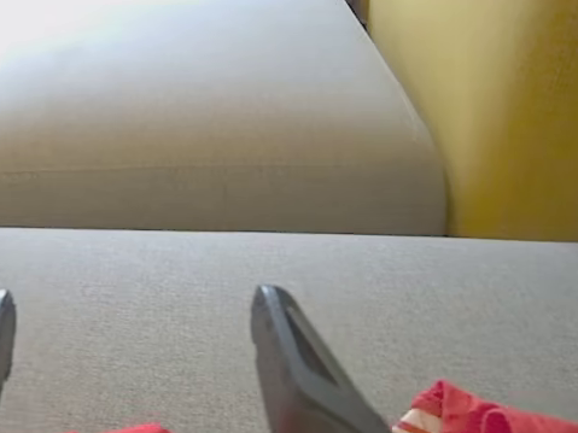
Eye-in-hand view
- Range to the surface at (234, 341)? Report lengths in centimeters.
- 33.1 cm.
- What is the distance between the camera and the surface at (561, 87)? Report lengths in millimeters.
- 540 mm.
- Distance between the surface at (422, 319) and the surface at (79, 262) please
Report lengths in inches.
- 8.2 in.
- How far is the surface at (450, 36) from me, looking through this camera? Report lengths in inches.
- 28.4 in.
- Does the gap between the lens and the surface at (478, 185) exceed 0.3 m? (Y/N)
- Y.
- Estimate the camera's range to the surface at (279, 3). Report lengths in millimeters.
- 953 mm.
